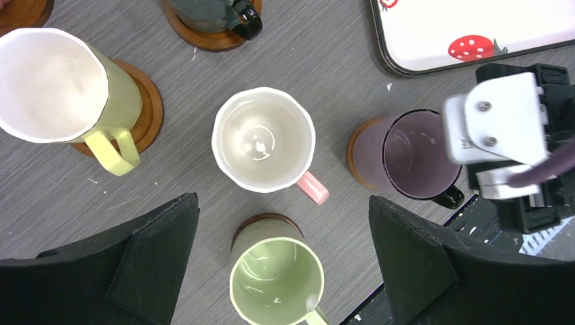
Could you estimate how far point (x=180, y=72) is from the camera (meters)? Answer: 0.334
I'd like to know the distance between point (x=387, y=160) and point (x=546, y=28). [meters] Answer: 0.294
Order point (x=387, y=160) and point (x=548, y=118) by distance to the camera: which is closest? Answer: point (x=548, y=118)
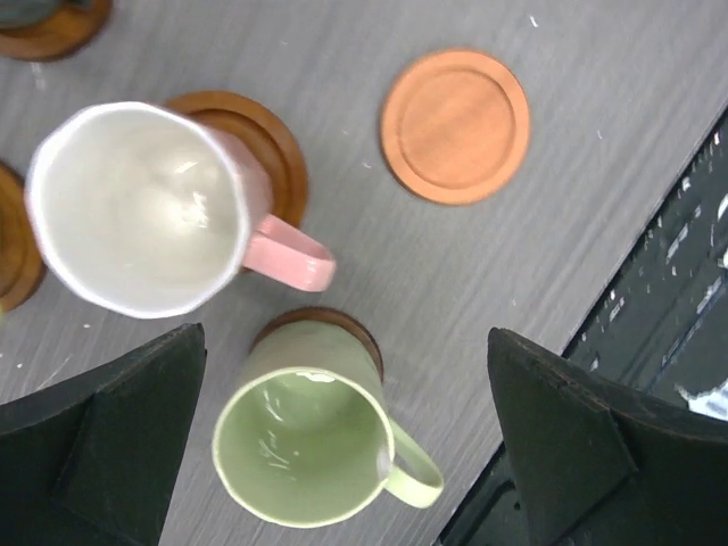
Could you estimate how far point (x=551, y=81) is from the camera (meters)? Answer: 0.296
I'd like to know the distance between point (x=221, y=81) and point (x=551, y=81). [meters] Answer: 0.197
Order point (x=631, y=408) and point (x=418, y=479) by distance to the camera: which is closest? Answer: point (x=631, y=408)
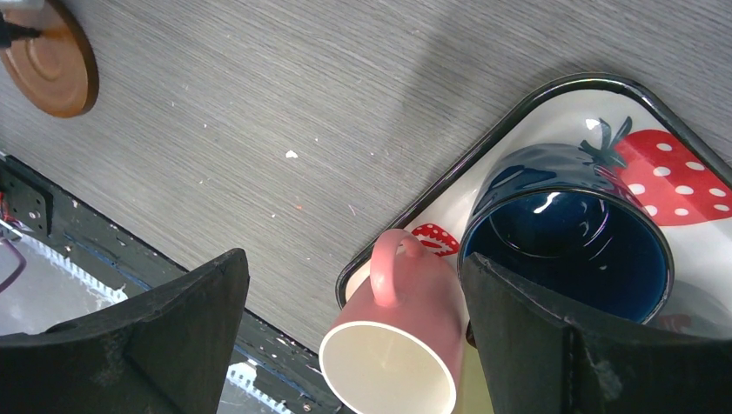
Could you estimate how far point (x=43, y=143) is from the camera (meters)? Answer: 0.401
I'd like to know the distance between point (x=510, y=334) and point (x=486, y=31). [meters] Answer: 0.185
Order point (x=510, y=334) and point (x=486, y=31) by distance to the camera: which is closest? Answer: point (x=510, y=334)
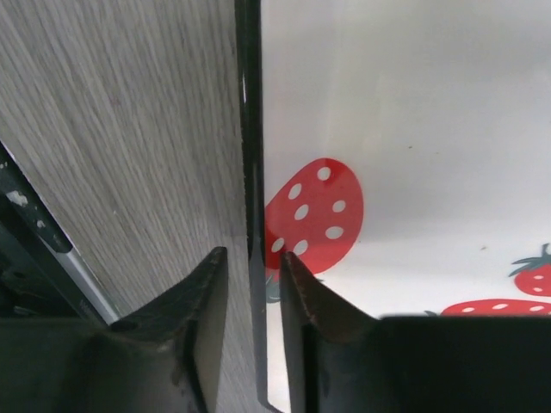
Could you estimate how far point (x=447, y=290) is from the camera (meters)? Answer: 0.168
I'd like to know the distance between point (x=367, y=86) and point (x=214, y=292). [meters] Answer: 0.072
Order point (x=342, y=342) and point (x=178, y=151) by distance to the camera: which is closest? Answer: point (x=342, y=342)
